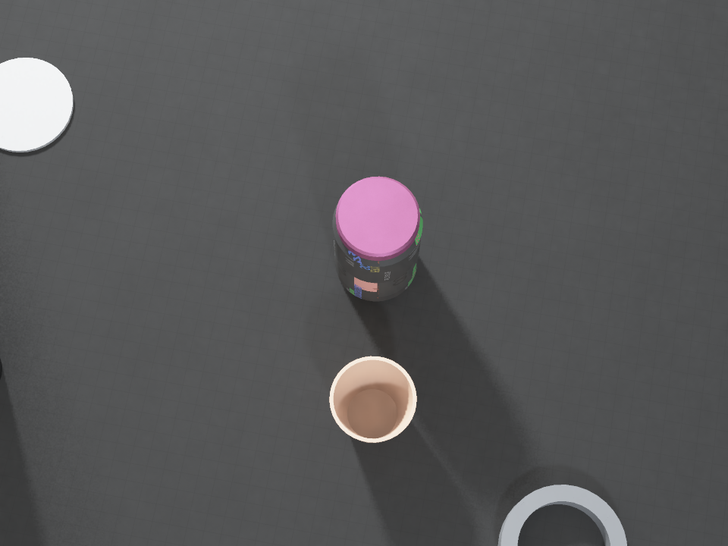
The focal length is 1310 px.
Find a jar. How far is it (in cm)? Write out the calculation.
Location: (377, 238)
Endpoints: (334, 241), (421, 236)
Size in the image = sqrt((421 - 334)^2 + (241 - 236)^2) = 87 px
True size: about 6.9 cm
Depth = focal length * true size / size in the image = 1310 * 6.9 / 87 = 103.9 cm
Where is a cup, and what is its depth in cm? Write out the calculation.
Location: (372, 399)
Endpoints: (330, 399), (415, 399)
Size in the image = 415 - 330 = 85 px
True size: about 6.9 cm
Depth = focal length * true size / size in the image = 1310 * 6.9 / 85 = 106.3 cm
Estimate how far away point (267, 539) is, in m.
1.089
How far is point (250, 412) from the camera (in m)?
1.117
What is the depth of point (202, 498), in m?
1.098
